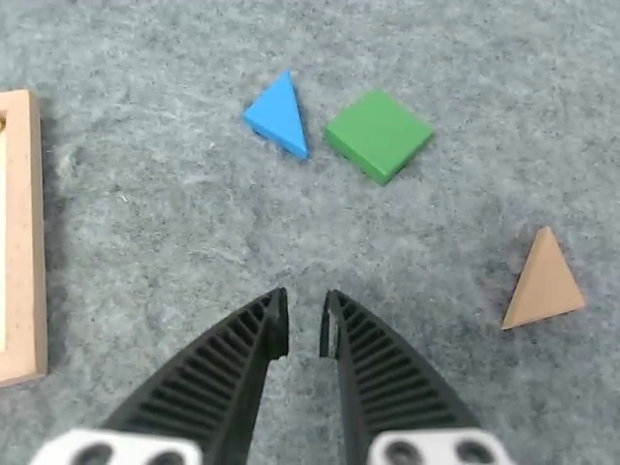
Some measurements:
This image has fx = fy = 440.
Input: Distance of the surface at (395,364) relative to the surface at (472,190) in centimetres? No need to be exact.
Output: 12
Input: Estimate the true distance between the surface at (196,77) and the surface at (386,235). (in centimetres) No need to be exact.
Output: 12
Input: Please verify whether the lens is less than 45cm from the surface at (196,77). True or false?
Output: true
